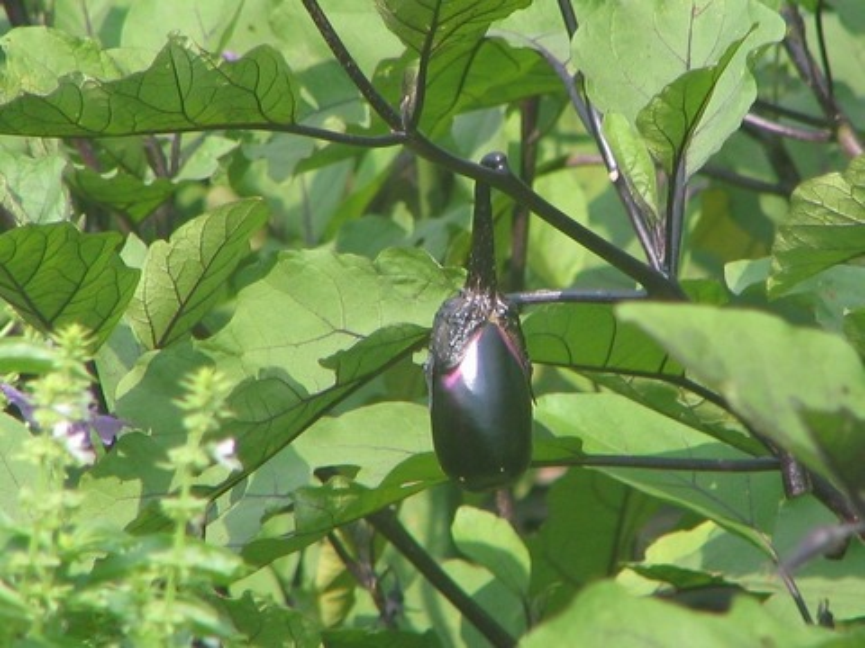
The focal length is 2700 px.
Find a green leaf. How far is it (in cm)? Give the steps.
Location: (671, 443)
Edges: (543, 396), (773, 517)
Size in the image = sqrt((773 - 543)^2 + (517 - 396)^2) = 260 px
Physical size: about 12.6 cm
Depth = focal length * physical size / size in the image = 2700 * 12.6 / 260 = 130.8 cm
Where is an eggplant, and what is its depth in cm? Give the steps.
Location: (482, 371)
Edges: (478, 490), (485, 159)
Size in the image = sqrt((485 - 478)^2 + (490 - 159)^2) = 331 px
Physical size: about 13.6 cm
Depth = focal length * physical size / size in the image = 2700 * 13.6 / 331 = 110.9 cm
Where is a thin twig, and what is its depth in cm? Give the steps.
Location: (552, 216)
Edges: (411, 134), (682, 296)
Size in the image = sqrt((682 - 411)^2 + (296 - 134)^2) = 316 px
Physical size: about 12.8 cm
Depth = focal length * physical size / size in the image = 2700 * 12.8 / 316 = 109.4 cm
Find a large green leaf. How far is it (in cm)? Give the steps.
Location: (298, 348)
Edges: (146, 427), (446, 272)
Size in the image = sqrt((446 - 146)^2 + (427 - 272)^2) = 338 px
Physical size: about 15.5 cm
Depth = focal length * physical size / size in the image = 2700 * 15.5 / 338 = 123.8 cm
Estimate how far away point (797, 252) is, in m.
1.21
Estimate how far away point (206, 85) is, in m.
1.10
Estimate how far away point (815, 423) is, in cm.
91.7
